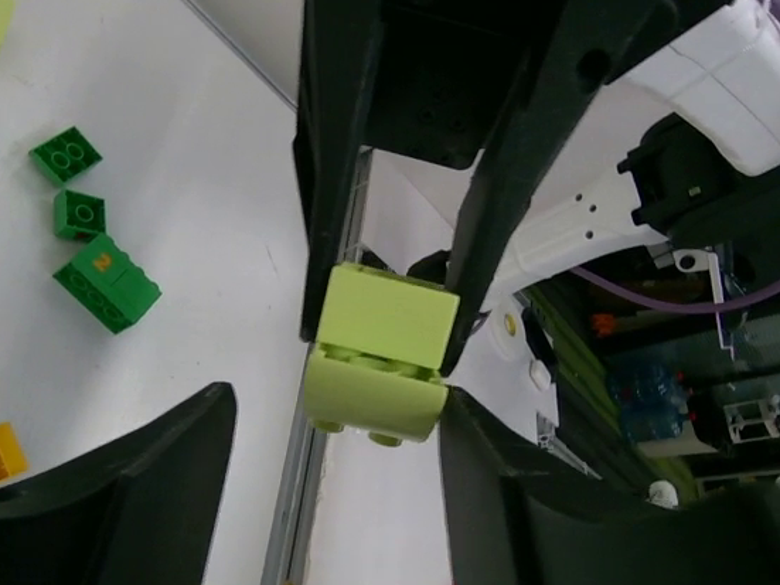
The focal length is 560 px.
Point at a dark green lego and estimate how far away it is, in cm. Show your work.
Pixel: (102, 278)
Opposite edges: (79, 254), (141, 316)
Size in the image = sqrt((141 - 79)**2 + (316 - 254)**2) = 88 px
Real size ~ 6.1 cm
Depth = focal length * real size / size in the image = 560 * 6.1 / 88 = 38.8 cm
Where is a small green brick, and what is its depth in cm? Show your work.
Pixel: (77, 211)
Opposite edges: (79, 193), (79, 240)
Size in the image = 240 - 193 = 47 px
Real size ~ 3.5 cm
Depth = focal length * real size / size in the image = 560 * 3.5 / 47 = 41.7 cm
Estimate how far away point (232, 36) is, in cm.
68.4
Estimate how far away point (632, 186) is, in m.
0.438
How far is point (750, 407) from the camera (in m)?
4.526
